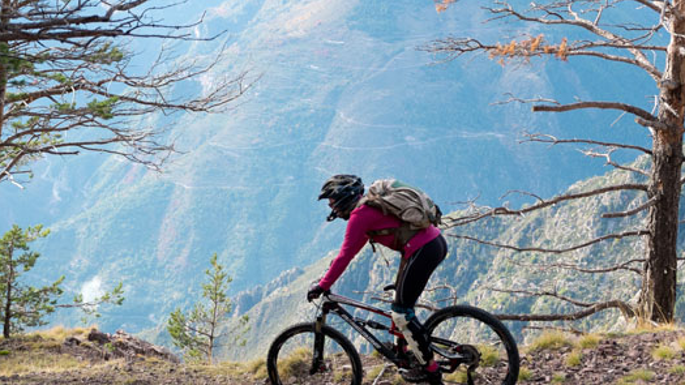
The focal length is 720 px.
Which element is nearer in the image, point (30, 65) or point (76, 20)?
point (76, 20)

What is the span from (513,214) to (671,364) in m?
4.86

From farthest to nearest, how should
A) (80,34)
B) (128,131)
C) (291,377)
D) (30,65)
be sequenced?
1. (128,131)
2. (30,65)
3. (291,377)
4. (80,34)

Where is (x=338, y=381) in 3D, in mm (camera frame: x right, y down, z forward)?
(-43, 1936, 7315)

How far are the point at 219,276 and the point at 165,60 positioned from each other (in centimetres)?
1811

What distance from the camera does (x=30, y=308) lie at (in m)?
24.4

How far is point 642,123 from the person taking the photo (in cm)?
1037

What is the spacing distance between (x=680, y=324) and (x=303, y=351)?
16.2ft

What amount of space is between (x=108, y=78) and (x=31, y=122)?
197cm

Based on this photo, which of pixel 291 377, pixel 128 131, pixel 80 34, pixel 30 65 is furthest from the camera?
pixel 128 131

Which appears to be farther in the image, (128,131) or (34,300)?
(34,300)

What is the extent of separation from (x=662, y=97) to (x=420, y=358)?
680 centimetres

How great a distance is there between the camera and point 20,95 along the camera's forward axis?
441 inches

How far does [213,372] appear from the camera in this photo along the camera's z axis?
890cm

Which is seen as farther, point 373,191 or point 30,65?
point 30,65

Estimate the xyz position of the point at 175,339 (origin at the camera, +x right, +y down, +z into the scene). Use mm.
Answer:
(-8394, 7412, 35461)

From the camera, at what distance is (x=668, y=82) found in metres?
10.7

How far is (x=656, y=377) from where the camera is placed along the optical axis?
685cm

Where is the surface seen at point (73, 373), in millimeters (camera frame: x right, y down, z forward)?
(-3618, 2443, 9410)

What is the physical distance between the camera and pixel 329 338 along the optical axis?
21.4 ft

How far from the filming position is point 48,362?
1347cm

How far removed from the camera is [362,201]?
585 centimetres

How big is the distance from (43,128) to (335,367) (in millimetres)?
6033
